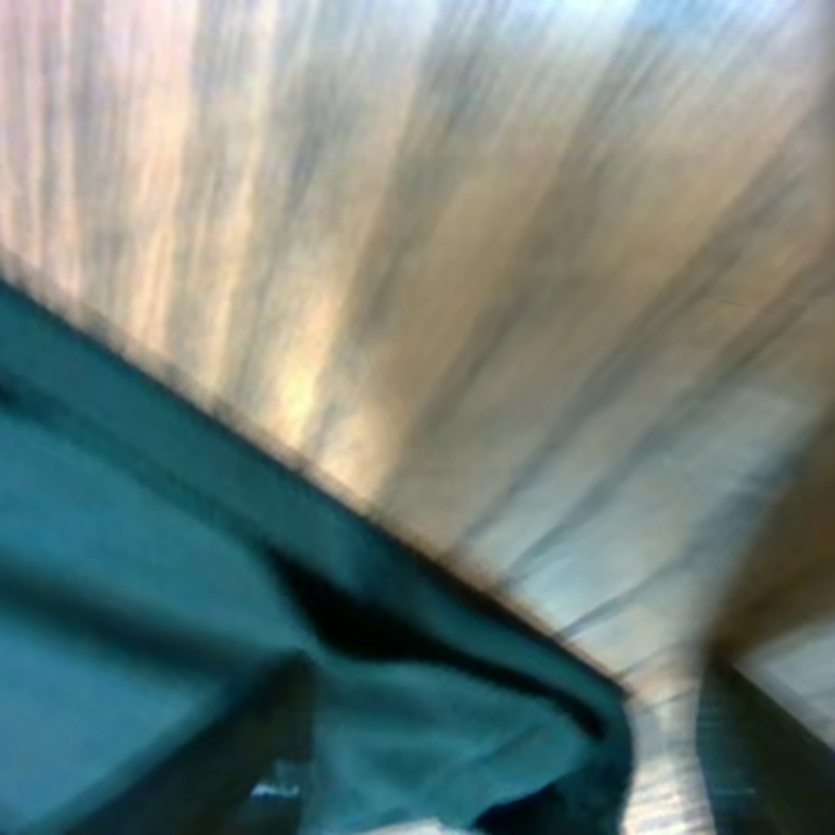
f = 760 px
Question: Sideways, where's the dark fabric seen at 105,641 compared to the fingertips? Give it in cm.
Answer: Probably 8.1 cm left.

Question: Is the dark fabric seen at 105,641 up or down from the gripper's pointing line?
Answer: Go down.

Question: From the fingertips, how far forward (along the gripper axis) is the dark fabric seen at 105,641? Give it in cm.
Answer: Around 4.7 cm forward.

